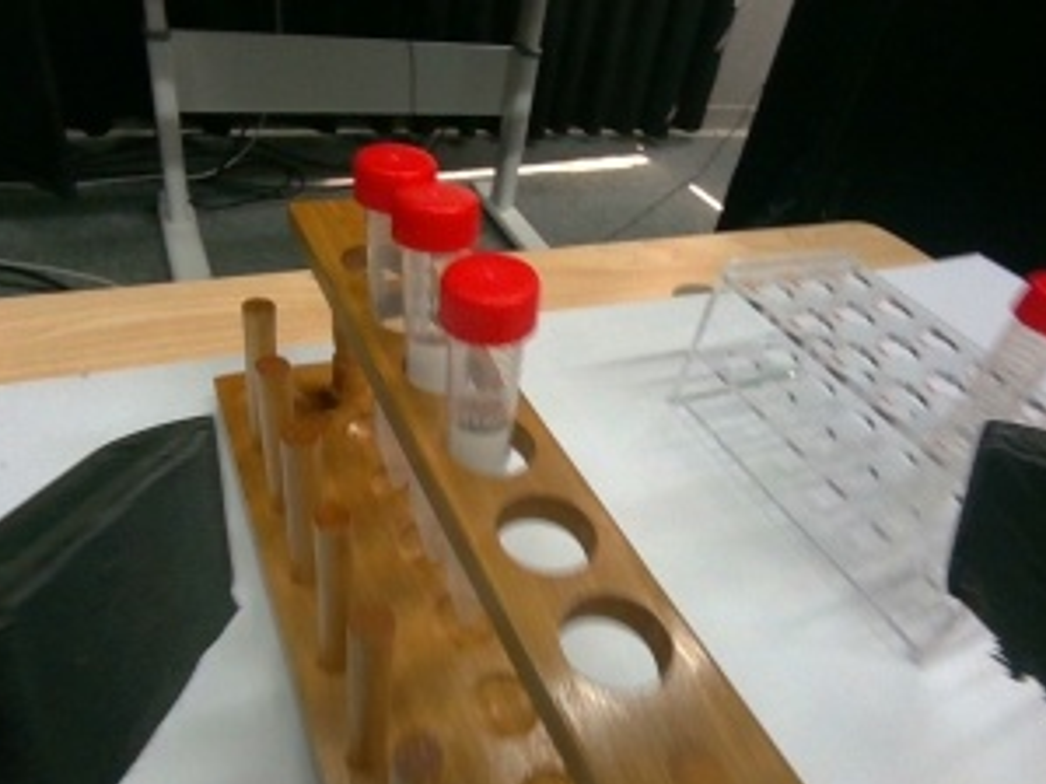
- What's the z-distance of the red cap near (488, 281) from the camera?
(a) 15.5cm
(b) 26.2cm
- a
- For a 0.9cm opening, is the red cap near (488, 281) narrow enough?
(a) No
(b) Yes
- a
